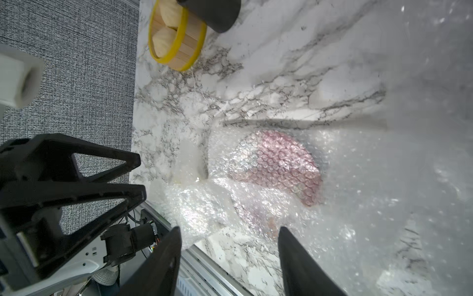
**Question:** Compute the lateral displacement of the yellow steamer basket at (177, 39) from the center of the fingertips. Give it in mm.
**Answer:** From here, 119 mm left.

**Question:** In this picture, the dark red plate at (279, 163) is left of the gripper or right?
**Answer:** Right!

**Question:** which way in the cam pic up or down so the jaws face the yellow steamer basket at (177, 39)
**Answer:** Looks like up.

**Question:** How far forward is the dark red plate at (279, 163), measured from the fingertips along where the gripper points (mm)?
**Answer:** Something like 147 mm.

